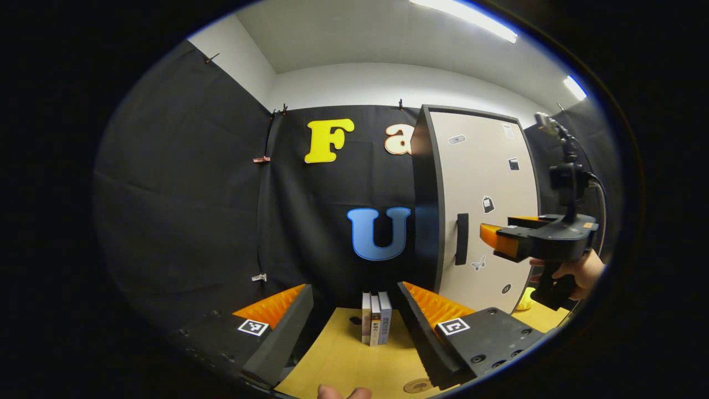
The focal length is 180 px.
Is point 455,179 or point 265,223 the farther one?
point 265,223

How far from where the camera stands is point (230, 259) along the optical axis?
0.61 metres

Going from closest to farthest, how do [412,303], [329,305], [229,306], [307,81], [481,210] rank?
[412,303]
[481,210]
[229,306]
[329,305]
[307,81]

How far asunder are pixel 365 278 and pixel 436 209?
622mm

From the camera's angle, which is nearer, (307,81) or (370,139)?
(370,139)

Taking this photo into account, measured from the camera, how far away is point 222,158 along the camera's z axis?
1.975 ft

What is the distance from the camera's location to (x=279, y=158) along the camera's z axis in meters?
0.92

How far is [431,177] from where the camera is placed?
0.47 metres

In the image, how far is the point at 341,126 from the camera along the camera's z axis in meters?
0.96

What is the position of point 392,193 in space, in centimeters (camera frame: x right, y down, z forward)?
(20.0, -4.8, 89.0)

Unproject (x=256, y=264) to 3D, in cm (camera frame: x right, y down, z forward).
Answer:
(-51.3, 37.7, 78.5)

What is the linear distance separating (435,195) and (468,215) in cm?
11.1

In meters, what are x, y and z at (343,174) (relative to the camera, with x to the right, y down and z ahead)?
(-0.054, -0.162, 0.919)

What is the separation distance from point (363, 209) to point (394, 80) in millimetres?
1133

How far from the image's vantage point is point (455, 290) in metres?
0.37

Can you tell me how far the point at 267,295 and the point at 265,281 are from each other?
0.331ft

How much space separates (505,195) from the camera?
358 mm

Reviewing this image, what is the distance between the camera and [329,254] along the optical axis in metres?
0.88

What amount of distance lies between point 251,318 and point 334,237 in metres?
0.82

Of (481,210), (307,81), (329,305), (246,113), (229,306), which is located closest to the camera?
(481,210)

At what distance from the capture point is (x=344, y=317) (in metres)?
0.72

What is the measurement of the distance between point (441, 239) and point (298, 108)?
3.885 feet

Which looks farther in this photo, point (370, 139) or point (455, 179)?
point (370, 139)
